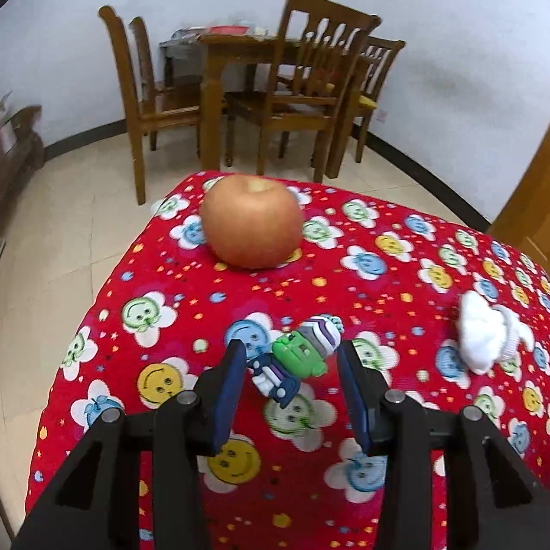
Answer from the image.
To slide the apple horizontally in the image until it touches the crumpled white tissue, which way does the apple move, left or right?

right

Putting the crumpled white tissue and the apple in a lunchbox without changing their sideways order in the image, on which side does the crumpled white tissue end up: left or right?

right

